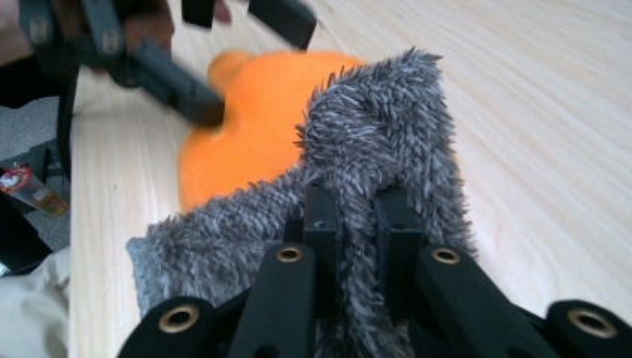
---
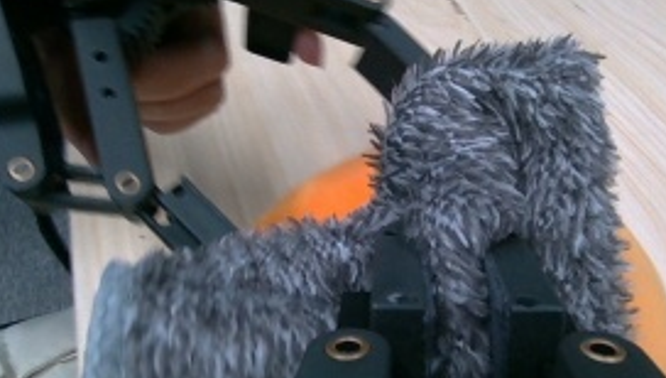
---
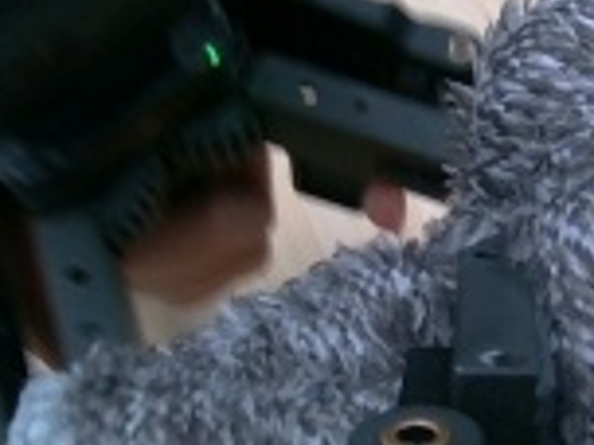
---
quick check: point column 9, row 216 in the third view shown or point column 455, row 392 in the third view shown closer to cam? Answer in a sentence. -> The closer one is point column 455, row 392 in the third view shown.
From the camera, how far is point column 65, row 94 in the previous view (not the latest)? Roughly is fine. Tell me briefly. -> Around 164 millimetres.
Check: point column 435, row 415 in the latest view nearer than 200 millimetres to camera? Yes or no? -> Yes
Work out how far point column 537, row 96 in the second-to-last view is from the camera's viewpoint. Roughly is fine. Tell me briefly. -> About 87 millimetres.
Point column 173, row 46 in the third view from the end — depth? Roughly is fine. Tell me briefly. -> Around 357 millimetres.
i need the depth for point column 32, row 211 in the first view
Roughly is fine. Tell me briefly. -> Around 1087 millimetres.
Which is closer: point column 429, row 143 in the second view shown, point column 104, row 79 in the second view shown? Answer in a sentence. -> Point column 429, row 143 in the second view shown is nearer the lens.
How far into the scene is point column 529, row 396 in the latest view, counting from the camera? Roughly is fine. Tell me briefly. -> Roughly 72 millimetres from the viewpoint.
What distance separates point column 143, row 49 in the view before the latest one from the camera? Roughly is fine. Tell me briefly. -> Maybe 163 millimetres.
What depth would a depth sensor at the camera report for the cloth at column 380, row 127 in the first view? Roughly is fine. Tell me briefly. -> 91 millimetres, roughly.
